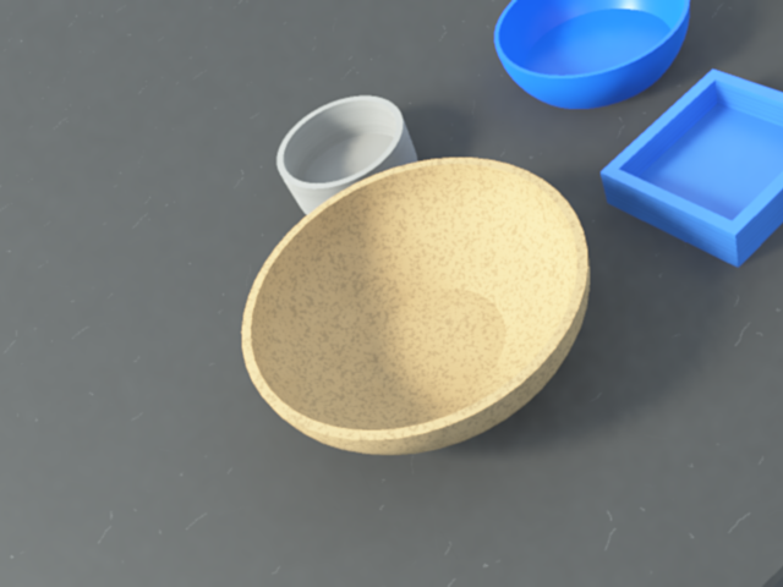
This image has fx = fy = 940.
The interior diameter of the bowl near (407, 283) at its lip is 144 millimeters.
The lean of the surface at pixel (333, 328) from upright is 59°.
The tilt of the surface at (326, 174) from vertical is 90°.
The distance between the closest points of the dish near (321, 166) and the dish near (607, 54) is 62 millimeters.
